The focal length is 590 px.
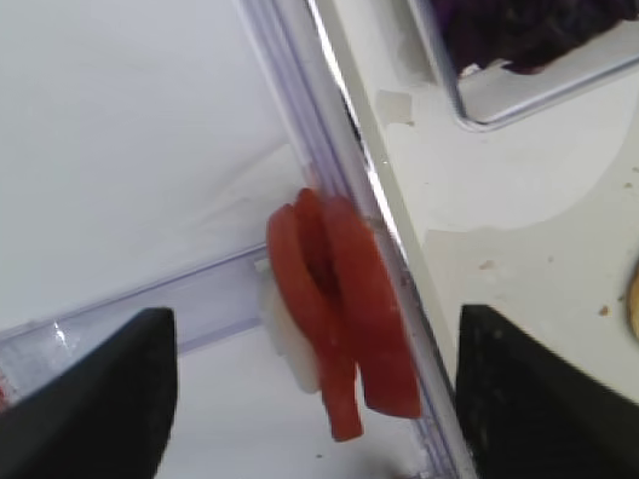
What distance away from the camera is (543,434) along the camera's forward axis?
8.2 centimetres

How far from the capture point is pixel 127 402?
0.094 metres

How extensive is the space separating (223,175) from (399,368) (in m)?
0.098

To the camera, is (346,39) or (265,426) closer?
(346,39)

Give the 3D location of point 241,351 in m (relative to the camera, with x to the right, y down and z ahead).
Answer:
(-0.034, 0.048, 0.257)

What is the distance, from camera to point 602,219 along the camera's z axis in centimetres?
24.2

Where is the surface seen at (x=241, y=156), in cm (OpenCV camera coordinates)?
(-3.0, -3.2, 22.5)

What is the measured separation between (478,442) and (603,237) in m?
0.165

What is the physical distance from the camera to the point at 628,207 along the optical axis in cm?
24.0

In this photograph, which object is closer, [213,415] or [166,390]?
[166,390]

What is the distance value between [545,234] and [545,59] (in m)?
0.075

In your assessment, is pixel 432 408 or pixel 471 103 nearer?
pixel 471 103

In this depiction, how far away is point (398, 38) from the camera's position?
21.1 cm

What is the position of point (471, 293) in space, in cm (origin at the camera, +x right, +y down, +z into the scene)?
(6.4, 2.3, 25.2)

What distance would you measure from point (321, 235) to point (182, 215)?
66 millimetres

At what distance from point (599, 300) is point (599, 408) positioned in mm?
194

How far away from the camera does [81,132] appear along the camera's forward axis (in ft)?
0.717

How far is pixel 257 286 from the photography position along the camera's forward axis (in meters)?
0.246

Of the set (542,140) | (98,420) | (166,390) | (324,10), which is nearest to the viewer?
(98,420)

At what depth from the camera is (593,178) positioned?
9.26 inches

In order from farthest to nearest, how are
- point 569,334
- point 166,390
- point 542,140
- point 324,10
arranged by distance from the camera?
point 569,334 → point 542,140 → point 324,10 → point 166,390

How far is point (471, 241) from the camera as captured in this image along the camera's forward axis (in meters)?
0.243

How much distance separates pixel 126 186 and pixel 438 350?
0.144m
